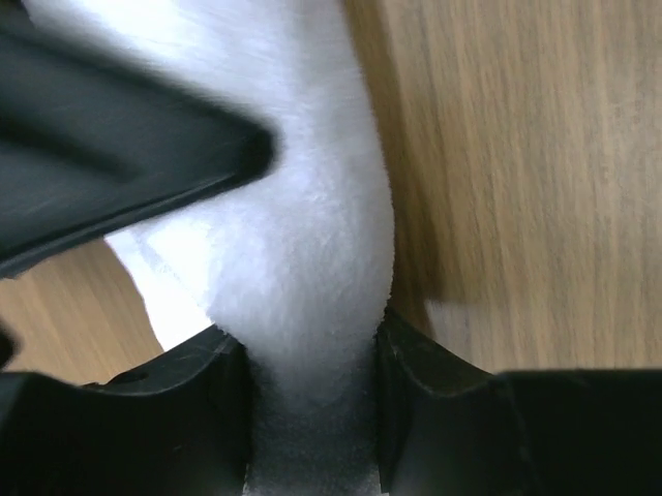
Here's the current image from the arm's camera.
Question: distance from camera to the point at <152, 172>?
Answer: ~93 mm

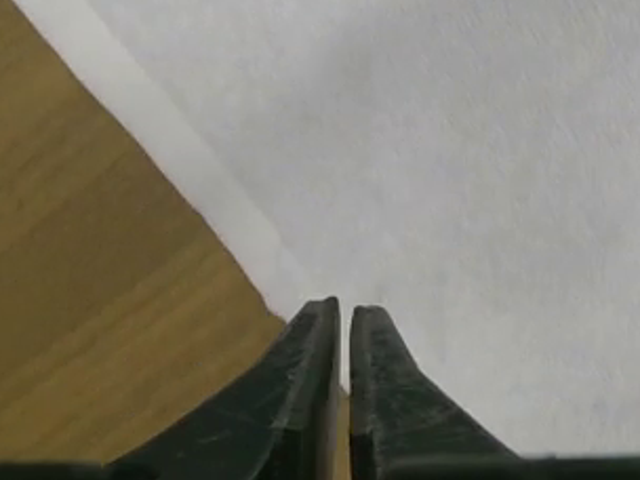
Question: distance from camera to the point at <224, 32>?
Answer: ~211 mm

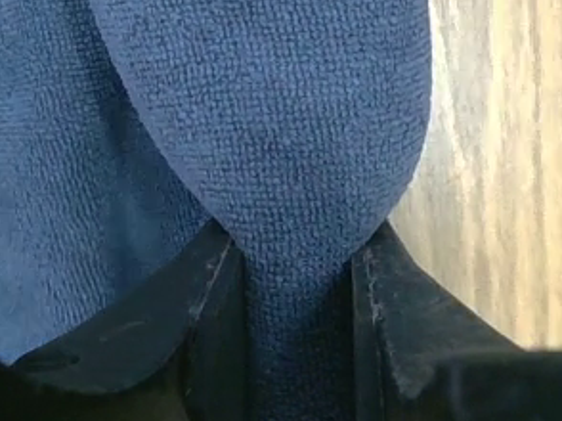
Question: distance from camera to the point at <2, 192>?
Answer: ~150 mm

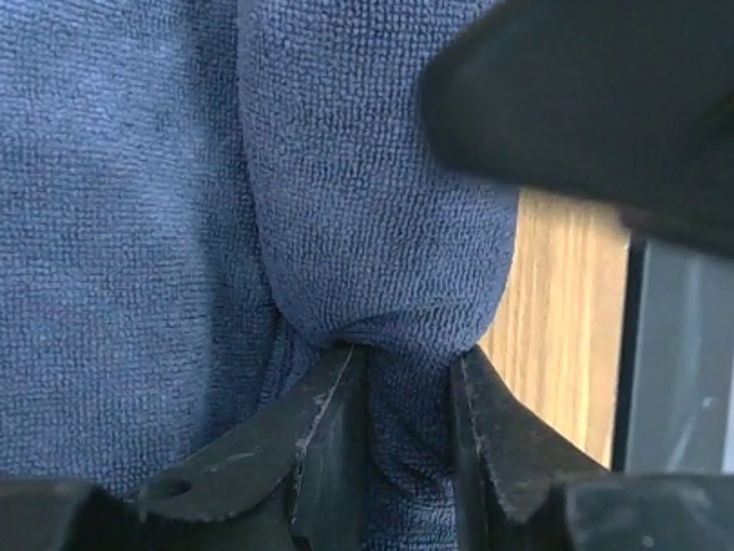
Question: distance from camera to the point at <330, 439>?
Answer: ~92 mm

